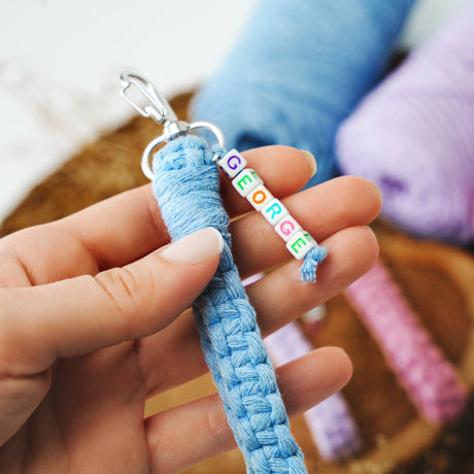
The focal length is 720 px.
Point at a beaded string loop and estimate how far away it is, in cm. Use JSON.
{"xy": [272, 211], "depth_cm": 17.8}
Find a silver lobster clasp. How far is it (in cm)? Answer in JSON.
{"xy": [159, 115], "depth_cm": 18.4}
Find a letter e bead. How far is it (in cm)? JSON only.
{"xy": [300, 244], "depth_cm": 17.6}
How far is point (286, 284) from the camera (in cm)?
18.6
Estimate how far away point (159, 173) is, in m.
0.178
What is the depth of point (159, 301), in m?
0.160
